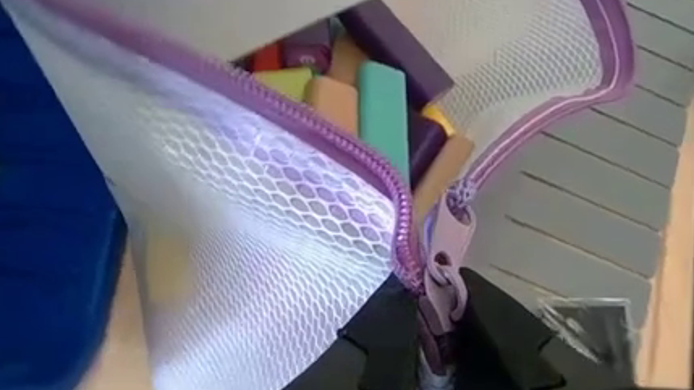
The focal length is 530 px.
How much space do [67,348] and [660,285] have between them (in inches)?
13.10

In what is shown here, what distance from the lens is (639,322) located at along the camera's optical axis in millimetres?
299

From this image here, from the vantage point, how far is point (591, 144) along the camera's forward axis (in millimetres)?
337

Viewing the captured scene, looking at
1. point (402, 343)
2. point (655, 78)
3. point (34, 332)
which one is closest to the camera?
point (402, 343)

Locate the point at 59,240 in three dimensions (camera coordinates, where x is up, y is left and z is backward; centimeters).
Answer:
(-2.3, 14.5, -27.0)

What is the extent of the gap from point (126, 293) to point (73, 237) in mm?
39

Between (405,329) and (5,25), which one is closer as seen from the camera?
(405,329)

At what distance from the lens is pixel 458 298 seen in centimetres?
8.9

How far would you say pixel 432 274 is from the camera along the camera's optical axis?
0.10 m

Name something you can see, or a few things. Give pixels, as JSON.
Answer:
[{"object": "pouch", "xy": [377, 93]}]

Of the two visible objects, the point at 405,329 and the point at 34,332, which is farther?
the point at 34,332

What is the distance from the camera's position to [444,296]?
3.57 inches

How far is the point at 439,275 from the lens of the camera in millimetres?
96

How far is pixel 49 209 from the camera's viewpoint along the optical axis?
27.4 cm

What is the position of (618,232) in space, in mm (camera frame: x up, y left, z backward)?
(-23, -170, -319)

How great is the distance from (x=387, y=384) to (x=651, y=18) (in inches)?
16.27

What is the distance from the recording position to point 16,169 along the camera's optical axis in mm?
279
